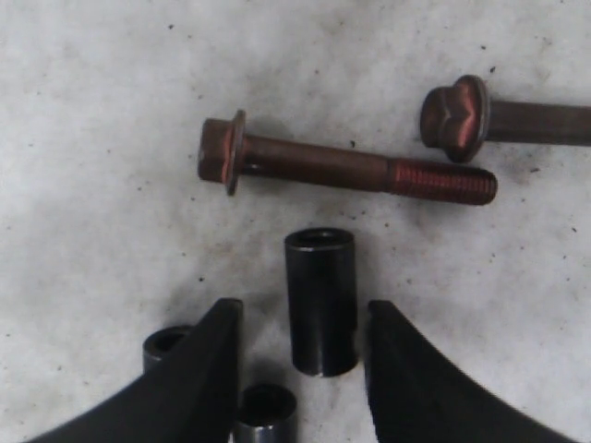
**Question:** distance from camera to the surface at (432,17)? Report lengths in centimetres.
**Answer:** 11 cm

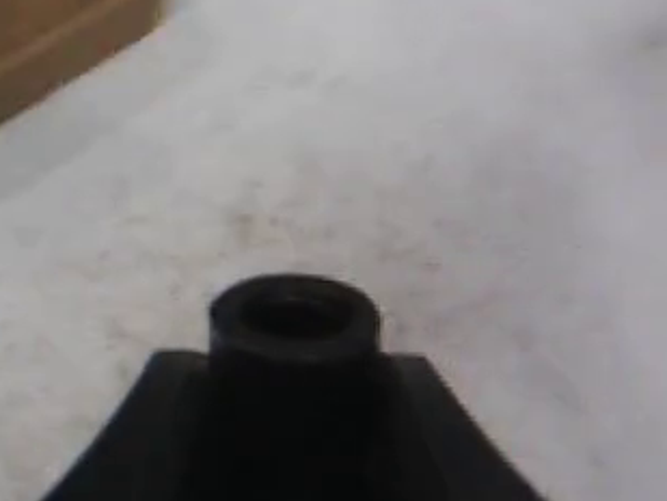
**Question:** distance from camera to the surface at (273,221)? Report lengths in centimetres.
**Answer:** 37 cm

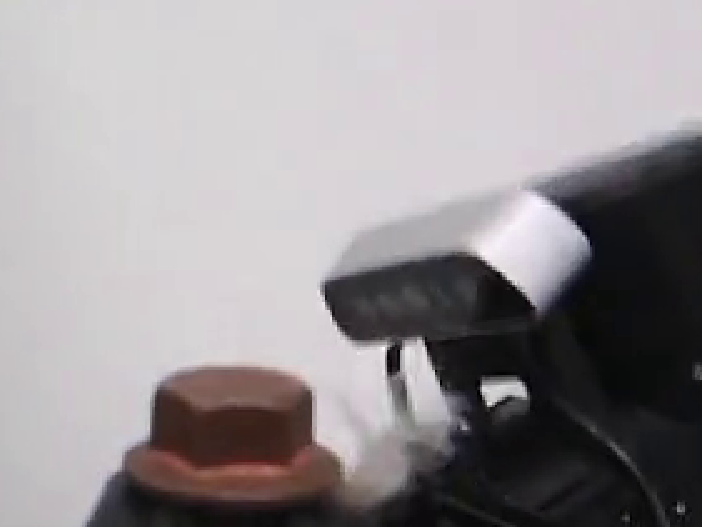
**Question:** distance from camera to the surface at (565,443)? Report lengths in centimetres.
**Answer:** 31 cm

